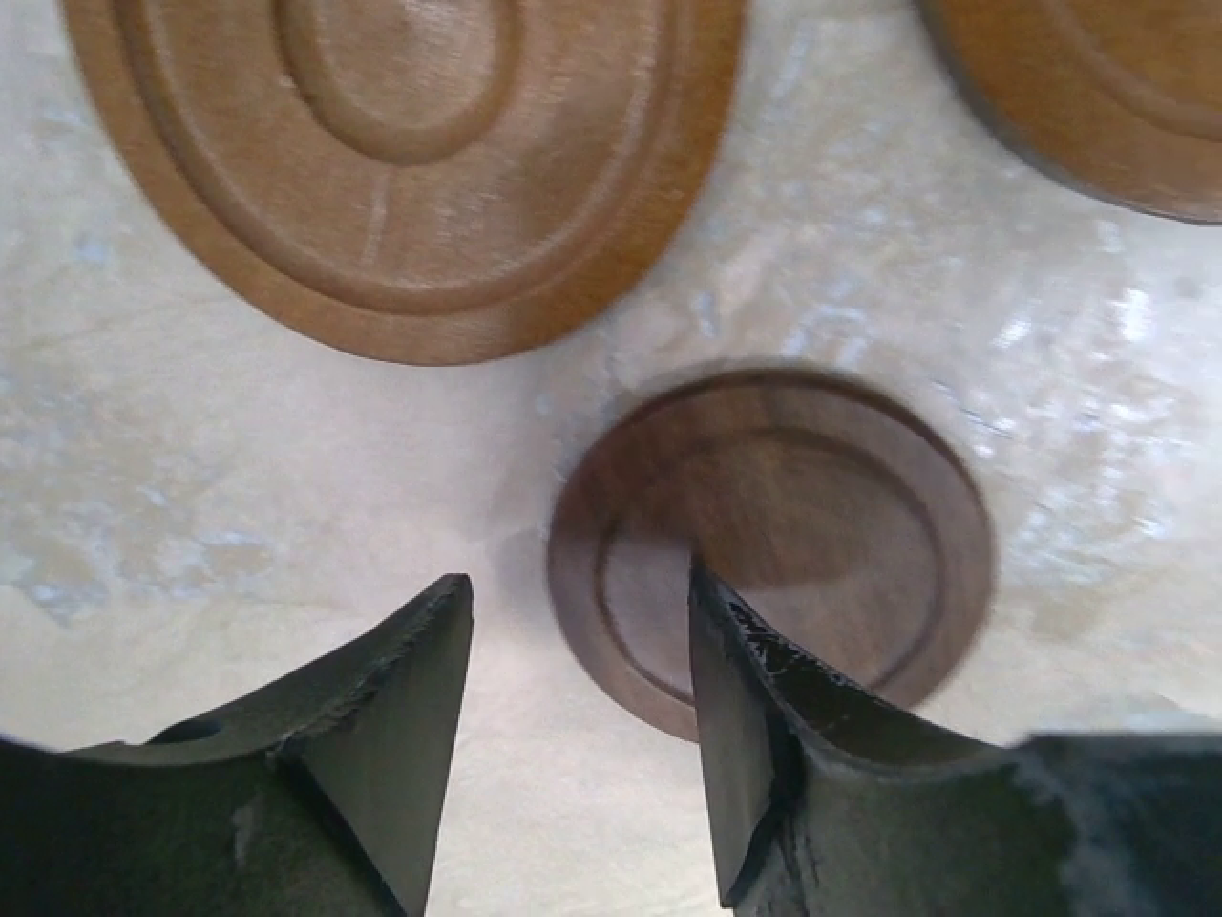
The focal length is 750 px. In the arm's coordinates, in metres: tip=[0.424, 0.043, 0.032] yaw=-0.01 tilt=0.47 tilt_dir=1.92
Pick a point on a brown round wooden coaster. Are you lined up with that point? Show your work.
Brown round wooden coaster: at (1100, 90)
Where the gripper would land: (588, 568)
Error right in the picture ≈ 0.077 m
Error up in the picture ≈ 0.090 m
Picture right, in the arm's axes = (cos(yaw), sin(yaw)) = (cos(-0.01), sin(-0.01)) = (1.000, -0.010)
Picture up, in the arm's axes = (-sin(yaw), cos(yaw)) = (0.010, 1.000)
Move = error right * picture right + error up * picture up = 0.077 * (1.000, -0.010) + 0.090 * (0.010, 1.000) = (0.078, 0.089) m
Target = tip + move = (0.424, 0.043) + (0.078, 0.089) = (0.502, 0.132) m
Length of the move = sqrt(0.078^2 + 0.089^2) = 0.118 m
Lined up (within 0.02 m)? 0.118 >= 0.02, so no
